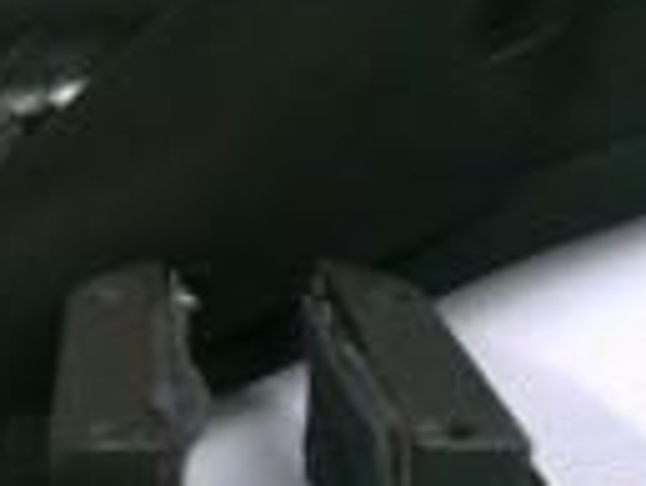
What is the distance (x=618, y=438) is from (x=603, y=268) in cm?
2.0

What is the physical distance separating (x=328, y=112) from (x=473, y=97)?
19mm

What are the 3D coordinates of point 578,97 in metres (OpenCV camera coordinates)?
(0.031, -0.018, 0.141)

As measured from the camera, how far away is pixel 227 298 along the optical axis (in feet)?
0.40

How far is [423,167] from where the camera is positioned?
132mm

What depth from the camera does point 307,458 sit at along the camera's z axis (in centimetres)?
10.5

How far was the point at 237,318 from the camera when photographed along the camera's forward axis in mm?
124

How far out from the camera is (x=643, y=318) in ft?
0.47

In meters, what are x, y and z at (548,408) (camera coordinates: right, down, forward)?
(0.026, 0.019, 0.132)

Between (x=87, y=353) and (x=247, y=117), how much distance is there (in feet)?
0.15

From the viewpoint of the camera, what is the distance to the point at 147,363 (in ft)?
0.28

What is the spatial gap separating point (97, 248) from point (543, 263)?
5.3 cm

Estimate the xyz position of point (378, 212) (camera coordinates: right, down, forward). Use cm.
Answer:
(0.6, -0.3, 13.0)

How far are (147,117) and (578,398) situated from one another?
2.41 inches

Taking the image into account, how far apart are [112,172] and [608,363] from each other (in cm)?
6.5

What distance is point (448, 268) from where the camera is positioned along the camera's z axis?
0.434 ft

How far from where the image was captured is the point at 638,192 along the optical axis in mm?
139

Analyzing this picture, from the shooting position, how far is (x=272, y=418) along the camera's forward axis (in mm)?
121
